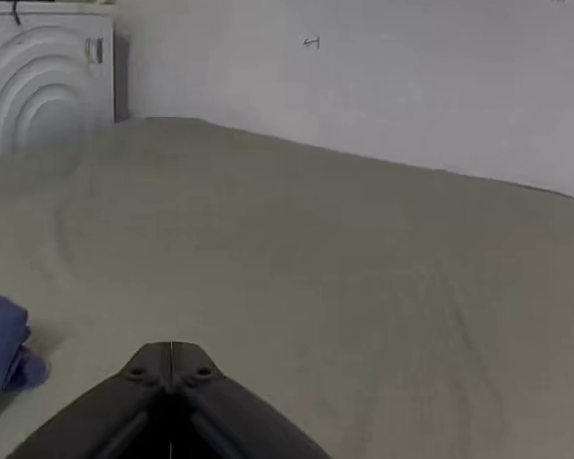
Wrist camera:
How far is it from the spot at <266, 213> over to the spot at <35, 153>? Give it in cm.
51.2

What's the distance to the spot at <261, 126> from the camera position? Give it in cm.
116.7

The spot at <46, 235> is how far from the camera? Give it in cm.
44.0

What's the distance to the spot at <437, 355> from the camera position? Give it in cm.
35.5

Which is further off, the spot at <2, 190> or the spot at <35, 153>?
spot at <35, 153>

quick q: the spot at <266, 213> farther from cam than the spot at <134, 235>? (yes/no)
Yes.

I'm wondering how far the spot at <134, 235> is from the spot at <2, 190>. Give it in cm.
27.1

